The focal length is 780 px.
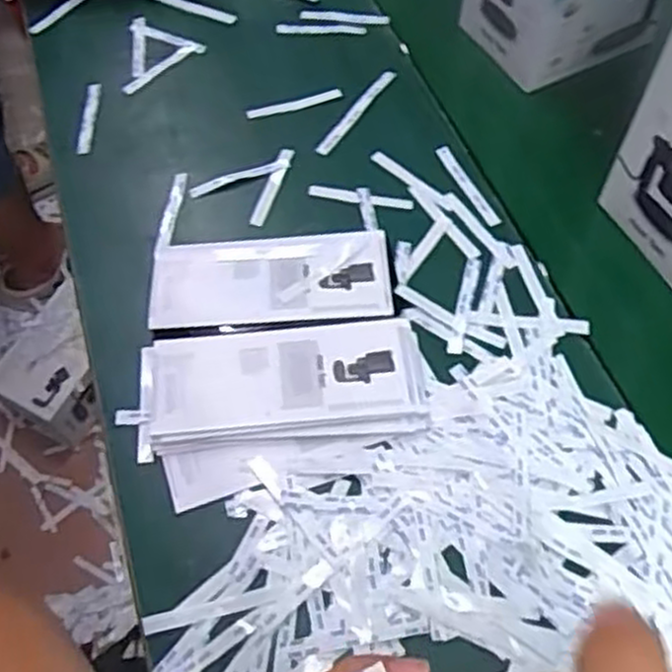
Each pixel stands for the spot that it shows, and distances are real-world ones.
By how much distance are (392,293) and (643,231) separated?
8.21 inches

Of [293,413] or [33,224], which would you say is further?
[33,224]

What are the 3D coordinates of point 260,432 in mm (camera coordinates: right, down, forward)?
(-52, 63, 533)

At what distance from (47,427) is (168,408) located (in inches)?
35.80

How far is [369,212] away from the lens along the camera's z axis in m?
0.647

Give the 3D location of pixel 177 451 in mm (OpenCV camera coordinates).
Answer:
(-109, 76, 533)

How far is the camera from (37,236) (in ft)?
4.406

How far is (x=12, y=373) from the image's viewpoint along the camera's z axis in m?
1.323

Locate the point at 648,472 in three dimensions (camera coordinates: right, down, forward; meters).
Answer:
(0.205, 0.087, 0.526)

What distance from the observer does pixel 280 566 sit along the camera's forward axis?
0.498 metres

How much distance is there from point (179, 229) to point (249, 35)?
26.1cm

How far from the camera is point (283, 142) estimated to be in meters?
0.683

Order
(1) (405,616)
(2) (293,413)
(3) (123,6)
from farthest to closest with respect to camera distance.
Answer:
(3) (123,6) > (2) (293,413) > (1) (405,616)

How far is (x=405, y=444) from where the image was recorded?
1.767 feet

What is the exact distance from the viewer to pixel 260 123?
2.291 feet

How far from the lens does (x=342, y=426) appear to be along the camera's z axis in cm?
53.8

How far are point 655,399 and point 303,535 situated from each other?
1.202 ft

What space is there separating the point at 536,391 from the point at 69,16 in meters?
0.608

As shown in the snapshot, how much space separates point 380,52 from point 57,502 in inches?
37.05

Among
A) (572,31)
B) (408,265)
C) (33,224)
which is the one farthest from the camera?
(33,224)

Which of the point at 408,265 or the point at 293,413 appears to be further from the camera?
the point at 408,265

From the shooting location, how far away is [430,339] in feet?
1.907
